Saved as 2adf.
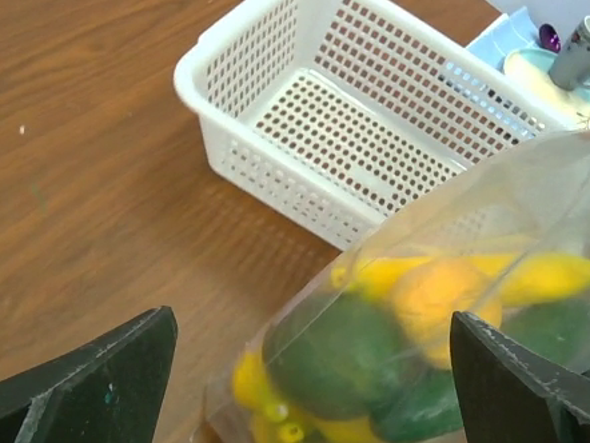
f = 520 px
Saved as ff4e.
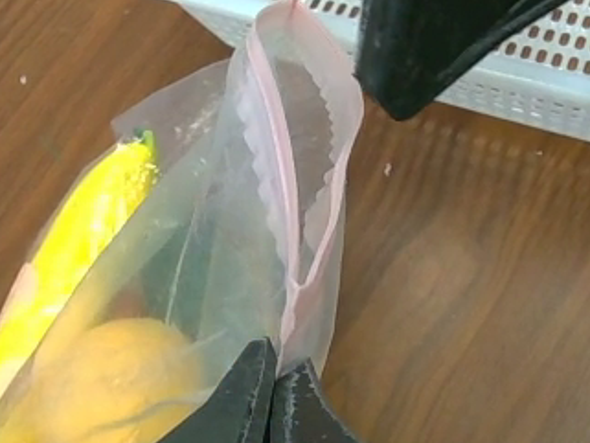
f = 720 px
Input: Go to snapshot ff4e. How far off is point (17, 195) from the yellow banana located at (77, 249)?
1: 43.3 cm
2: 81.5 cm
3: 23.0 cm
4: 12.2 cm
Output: 3
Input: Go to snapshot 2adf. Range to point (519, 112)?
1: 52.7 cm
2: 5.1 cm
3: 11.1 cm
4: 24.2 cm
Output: 1
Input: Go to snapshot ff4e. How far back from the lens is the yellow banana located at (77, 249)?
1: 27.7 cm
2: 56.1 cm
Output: 1
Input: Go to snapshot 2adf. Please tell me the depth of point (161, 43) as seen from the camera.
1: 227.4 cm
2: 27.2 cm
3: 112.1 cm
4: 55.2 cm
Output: 4
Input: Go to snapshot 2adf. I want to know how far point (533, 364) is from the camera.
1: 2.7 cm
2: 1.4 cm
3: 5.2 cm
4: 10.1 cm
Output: 4
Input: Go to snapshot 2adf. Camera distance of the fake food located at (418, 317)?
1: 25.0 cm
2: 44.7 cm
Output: 1
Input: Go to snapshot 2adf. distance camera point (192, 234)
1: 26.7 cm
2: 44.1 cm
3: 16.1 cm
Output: 2
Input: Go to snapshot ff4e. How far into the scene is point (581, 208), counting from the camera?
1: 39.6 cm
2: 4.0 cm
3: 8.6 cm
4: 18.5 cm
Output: 1
